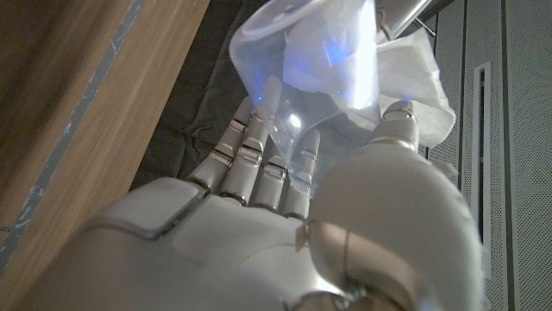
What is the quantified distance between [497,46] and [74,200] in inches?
77.11

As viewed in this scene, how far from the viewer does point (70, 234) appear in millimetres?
251

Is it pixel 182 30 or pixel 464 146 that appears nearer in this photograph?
pixel 182 30

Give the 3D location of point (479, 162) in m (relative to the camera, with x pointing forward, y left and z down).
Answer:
(1.058, -1.103, 0.003)

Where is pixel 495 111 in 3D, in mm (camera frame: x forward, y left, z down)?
(1075, -1211, -265)

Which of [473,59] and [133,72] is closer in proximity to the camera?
[133,72]

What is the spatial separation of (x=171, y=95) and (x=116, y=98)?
232 millimetres

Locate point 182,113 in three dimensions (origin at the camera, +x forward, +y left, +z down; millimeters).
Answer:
(471, 238, -110)

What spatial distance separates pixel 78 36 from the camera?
0.163 m

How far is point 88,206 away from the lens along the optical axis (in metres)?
0.271

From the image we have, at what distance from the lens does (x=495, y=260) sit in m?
0.923

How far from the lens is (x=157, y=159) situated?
44.0 cm

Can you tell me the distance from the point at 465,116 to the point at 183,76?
5.080ft

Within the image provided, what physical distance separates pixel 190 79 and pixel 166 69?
0.107 m

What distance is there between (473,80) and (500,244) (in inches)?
35.32

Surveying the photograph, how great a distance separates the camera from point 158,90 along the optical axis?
1.246 ft

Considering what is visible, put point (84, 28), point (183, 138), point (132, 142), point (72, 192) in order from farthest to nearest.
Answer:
point (183, 138) → point (132, 142) → point (72, 192) → point (84, 28)

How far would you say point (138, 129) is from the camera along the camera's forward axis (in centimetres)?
35.1

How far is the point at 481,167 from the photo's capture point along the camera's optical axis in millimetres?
1045

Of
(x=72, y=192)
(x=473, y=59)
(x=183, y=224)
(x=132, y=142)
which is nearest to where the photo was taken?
(x=183, y=224)

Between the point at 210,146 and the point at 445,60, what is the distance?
1.746 metres

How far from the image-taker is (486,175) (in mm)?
1020

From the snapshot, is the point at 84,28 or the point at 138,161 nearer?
the point at 84,28
